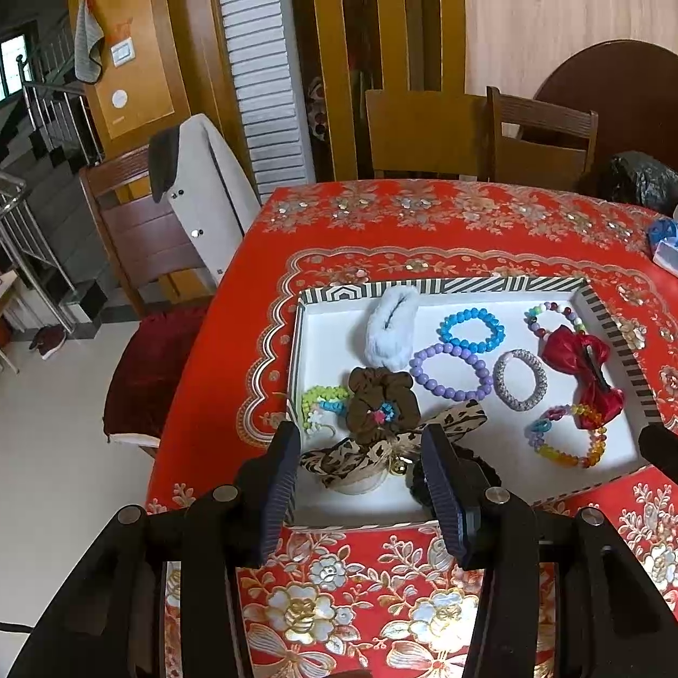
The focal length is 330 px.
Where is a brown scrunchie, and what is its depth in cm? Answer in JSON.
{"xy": [373, 386], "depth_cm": 26.6}
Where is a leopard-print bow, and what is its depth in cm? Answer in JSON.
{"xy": [343, 464], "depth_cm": 21.6}
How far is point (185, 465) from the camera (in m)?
0.26
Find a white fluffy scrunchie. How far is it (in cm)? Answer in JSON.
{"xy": [391, 323], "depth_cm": 27.7}
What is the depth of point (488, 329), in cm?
32.4
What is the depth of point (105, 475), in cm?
98.2
